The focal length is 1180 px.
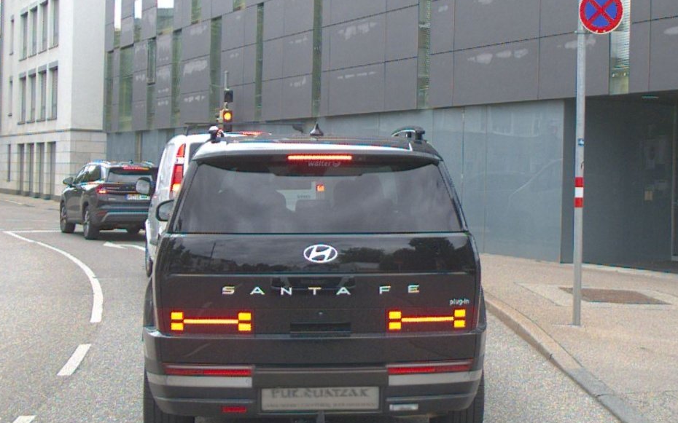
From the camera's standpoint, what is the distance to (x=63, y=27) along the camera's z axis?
5705 centimetres

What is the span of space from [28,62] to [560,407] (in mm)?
60857

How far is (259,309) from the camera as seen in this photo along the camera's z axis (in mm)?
5823

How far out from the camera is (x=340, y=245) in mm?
5606

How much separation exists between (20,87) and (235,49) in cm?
3513

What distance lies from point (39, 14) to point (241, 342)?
59258 mm

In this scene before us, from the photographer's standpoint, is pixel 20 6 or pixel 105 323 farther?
pixel 20 6

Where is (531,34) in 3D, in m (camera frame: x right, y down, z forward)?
(3.53, -3.08, 21.34)

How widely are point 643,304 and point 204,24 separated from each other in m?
27.0

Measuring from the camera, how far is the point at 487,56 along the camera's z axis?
2265 centimetres

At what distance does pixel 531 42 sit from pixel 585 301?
911cm

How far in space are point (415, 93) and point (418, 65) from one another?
585 mm

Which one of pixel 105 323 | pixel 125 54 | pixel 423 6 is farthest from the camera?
pixel 125 54

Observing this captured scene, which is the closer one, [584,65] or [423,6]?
[584,65]

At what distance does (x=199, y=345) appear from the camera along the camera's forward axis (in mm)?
5815

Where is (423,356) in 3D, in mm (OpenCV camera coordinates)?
(419, 684, 5838)

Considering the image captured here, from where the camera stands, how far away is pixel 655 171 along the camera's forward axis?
2143 cm

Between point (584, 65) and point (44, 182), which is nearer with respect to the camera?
point (584, 65)

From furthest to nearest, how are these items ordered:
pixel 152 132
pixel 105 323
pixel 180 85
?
pixel 152 132
pixel 180 85
pixel 105 323

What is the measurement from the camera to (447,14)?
23.9m

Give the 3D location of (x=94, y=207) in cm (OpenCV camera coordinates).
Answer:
(-525, -8, 2540)

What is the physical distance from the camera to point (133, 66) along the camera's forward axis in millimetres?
46304

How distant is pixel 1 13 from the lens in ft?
235
